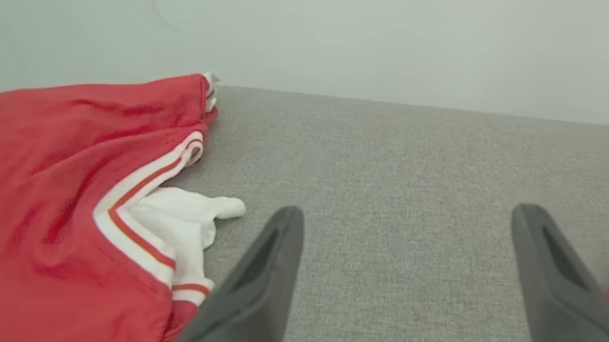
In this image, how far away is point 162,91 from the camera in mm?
365

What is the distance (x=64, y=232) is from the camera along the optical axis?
27.4 cm

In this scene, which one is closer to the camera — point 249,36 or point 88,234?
point 88,234

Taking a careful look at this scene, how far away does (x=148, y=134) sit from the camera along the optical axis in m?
0.348

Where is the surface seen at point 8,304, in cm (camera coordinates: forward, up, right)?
(24.2, -5.9, -12.7)

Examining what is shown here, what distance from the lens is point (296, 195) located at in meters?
0.328

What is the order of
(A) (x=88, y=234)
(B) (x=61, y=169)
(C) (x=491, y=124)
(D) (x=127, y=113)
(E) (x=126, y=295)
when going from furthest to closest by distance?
(C) (x=491, y=124), (D) (x=127, y=113), (B) (x=61, y=169), (A) (x=88, y=234), (E) (x=126, y=295)

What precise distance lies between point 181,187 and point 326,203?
9.3 centimetres

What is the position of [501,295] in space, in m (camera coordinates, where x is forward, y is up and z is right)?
(0.242, -0.063, 0.099)

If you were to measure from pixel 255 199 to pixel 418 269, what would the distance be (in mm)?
115

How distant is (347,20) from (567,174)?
1.206 feet

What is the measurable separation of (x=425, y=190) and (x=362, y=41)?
14.07 inches

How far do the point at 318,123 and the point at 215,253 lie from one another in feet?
0.587

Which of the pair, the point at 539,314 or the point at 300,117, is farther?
the point at 300,117

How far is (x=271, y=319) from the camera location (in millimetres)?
88

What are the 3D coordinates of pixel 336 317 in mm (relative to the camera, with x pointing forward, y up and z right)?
(240, -70, 15)

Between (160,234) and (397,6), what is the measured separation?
453mm

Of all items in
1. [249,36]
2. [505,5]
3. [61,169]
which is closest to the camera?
[61,169]

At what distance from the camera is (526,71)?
2.000ft

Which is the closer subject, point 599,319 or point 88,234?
point 599,319

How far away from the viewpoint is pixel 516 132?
1.374 feet

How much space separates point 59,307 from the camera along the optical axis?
0.238 m

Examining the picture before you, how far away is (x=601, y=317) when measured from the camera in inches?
2.76
